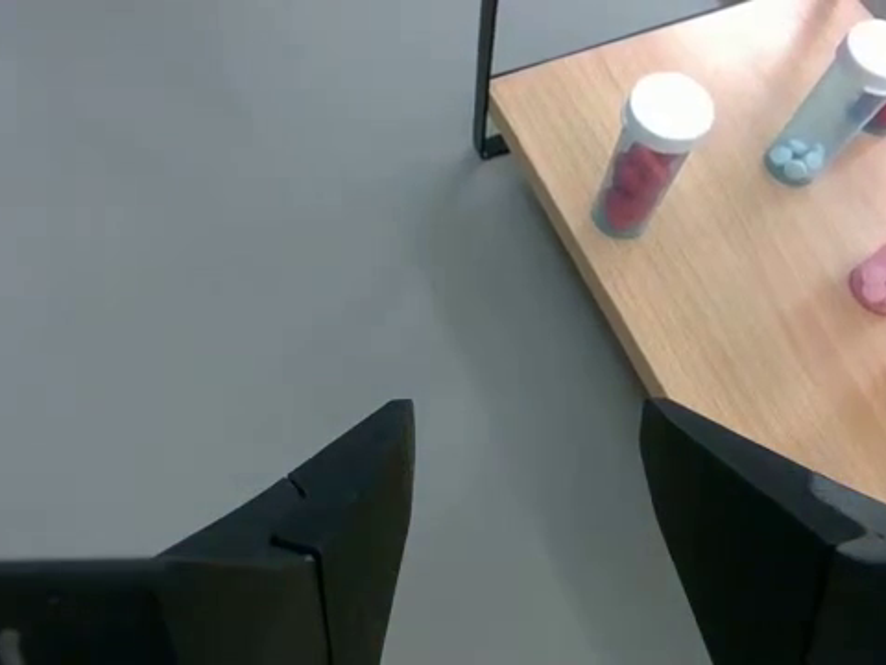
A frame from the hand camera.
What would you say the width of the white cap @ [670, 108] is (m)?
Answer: Around 0.025m across.
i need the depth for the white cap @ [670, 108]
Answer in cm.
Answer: Somewhere near 18.0cm.
